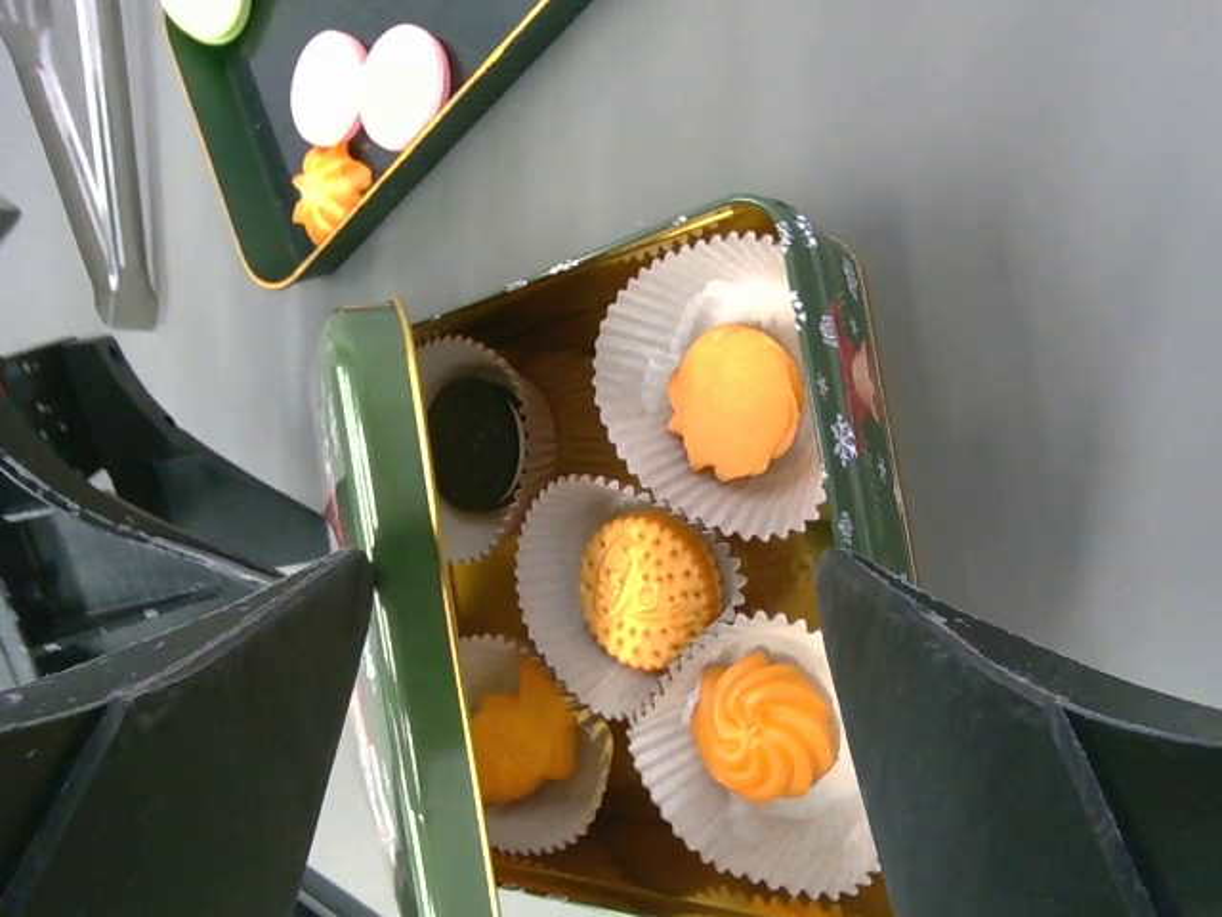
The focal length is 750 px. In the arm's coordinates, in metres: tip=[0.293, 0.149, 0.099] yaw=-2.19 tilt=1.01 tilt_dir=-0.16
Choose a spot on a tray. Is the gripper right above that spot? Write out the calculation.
Tray: at (235, 85)
Spot straight below the gripper: (749, 535)
Error right in the picture ≈ -0.264 m
Error up in the picture ≈ 0.198 m
Picture right, in the arm's axes = (cos(yaw), sin(yaw)) = (cos(-2.19), sin(-2.19)) = (-0.580, -0.814)
Picture up, in the arm's axes = (-sin(yaw), cos(yaw)) = (0.814, -0.580)
Move = error right × picture right + error up × picture up = -0.264 × (-0.580, -0.814) + 0.198 × (0.814, -0.580) = (0.314, 0.100) m
New position = tip + move = (0.293, 0.149) + (0.314, 0.100) = (0.607, 0.249) m
Length of the move = √(0.314² + 0.100²) = 0.330 m
Lined up (within 0.02 m)? 0.330 ≥ 0.02, so no
